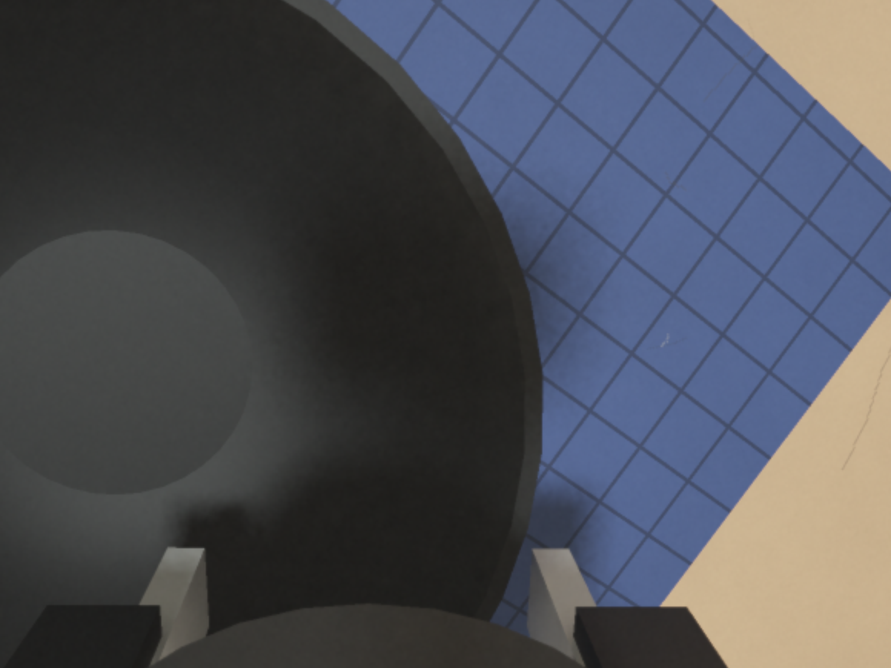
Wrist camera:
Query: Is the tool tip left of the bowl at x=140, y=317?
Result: no
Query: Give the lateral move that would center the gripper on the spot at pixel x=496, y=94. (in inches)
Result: 1.2 inches right
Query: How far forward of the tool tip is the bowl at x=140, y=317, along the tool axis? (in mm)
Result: 36 millimetres
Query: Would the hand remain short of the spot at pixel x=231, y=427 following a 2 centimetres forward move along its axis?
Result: yes
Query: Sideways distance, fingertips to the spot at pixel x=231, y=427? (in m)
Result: 0.031 metres left
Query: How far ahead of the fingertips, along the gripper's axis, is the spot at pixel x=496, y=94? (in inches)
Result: 2.2 inches
